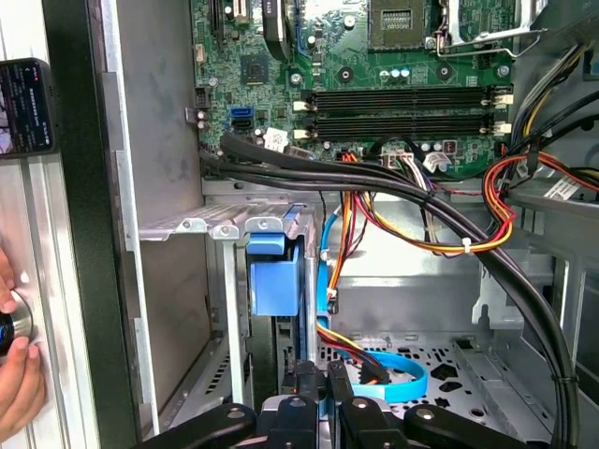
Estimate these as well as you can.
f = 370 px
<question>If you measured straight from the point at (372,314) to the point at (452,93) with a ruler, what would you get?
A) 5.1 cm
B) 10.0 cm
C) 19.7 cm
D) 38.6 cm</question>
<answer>C) 19.7 cm</answer>
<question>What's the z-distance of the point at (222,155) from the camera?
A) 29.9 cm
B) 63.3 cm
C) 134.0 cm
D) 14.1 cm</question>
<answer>A) 29.9 cm</answer>
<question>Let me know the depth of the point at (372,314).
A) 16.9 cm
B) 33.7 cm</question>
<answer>B) 33.7 cm</answer>
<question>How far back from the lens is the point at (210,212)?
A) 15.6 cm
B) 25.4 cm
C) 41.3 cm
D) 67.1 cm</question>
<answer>B) 25.4 cm</answer>
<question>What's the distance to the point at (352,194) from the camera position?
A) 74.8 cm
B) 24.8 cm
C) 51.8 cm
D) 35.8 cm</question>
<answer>B) 24.8 cm</answer>
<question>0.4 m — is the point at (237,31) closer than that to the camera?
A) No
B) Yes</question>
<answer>B) Yes</answer>
